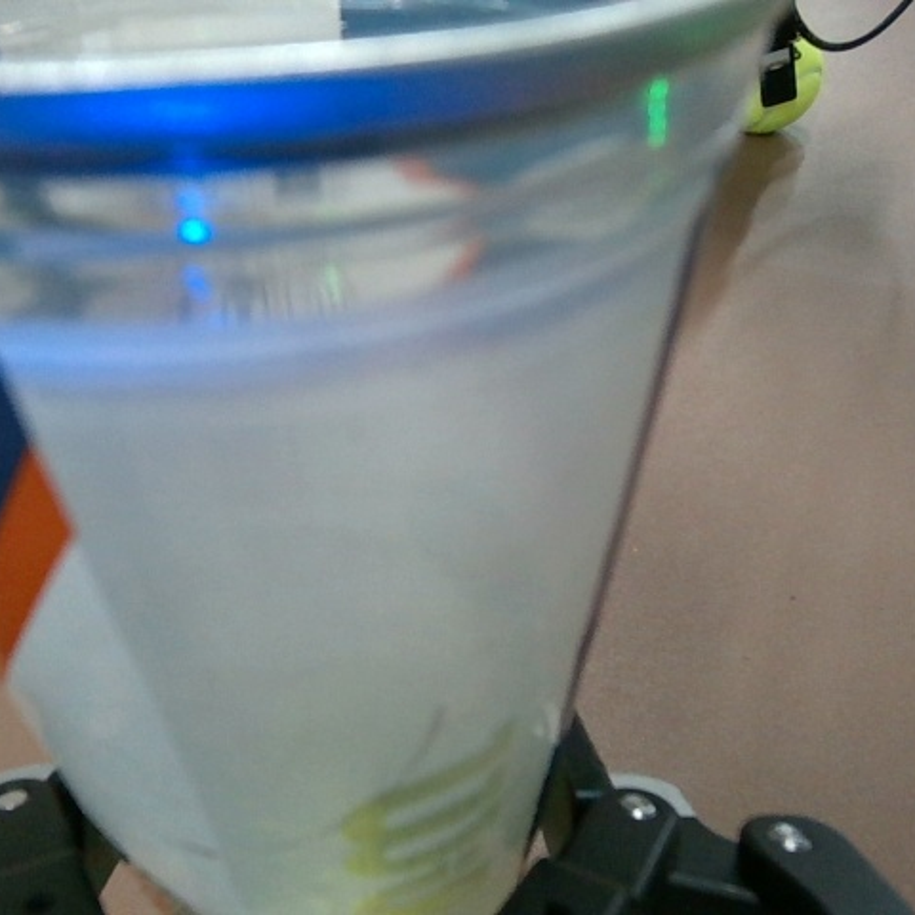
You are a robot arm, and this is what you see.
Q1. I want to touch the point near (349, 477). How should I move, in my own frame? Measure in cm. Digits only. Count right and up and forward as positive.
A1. [+0.2, +6.2, -2.3]

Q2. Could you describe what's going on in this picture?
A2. A translucent, tapered cup fills much of the view, with blue and green lights glinting near its rim and a yellowish marking near its base. Black gripper fingers with metal screws reach in at the bottom on either side of it. Behind it is a plain brownish surface, with a yellow-green round object and a black cable at the top right and a patch of orange and dark blue at the left.

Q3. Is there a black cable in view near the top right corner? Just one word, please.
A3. Yes

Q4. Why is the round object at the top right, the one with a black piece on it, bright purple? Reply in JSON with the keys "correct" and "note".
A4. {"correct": false, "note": "The round object at the top right is yellow-green, not purple."}

